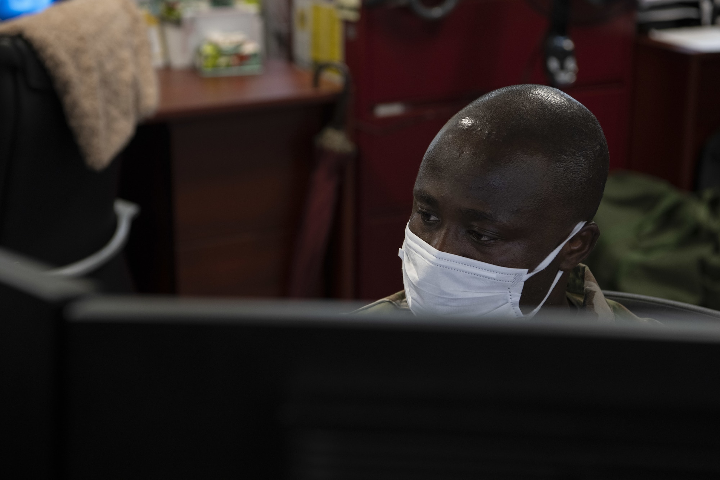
### please estimate depth for the man with shaved head
Measure in centimeters. Format: JSON
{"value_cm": 126}

### please estimate depth for the wooden desk at [221, 180]
Measure in centimeters. Format: JSON
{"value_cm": 256}

### please estimate depth for the white face mask
Measure in centimeters. Format: JSON
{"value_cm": 131}

